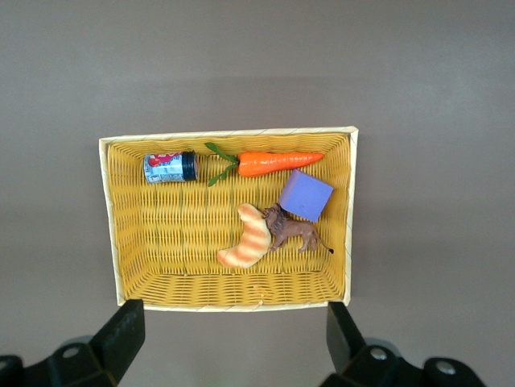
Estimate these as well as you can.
Is the purple block at pixel column 304, row 195 still farther away than 10 cm along the line the tool tip is pointing? (Y/N)
=> Y
Determine how far the end effector tips are from the croissant at pixel column 256, row 238.
=> Approx. 35.9 cm
Is the carrot at pixel column 253, row 164 on the gripper's line, within 4 cm? (Y/N)
=> N
Teleop check — nudging the hand 20 cm forward, would it still be short of the carrot at pixel column 253, row 164? (Y/N)
=> Y
The gripper should point straight at the purple block at pixel column 304, row 195. How far must it move in each in-plane direction?
=> 8.3 cm to the right, 2.2 cm up
How far are the pincers' tips from the yellow basket at pixel column 169, row 227?
=> Approx. 41.3 cm
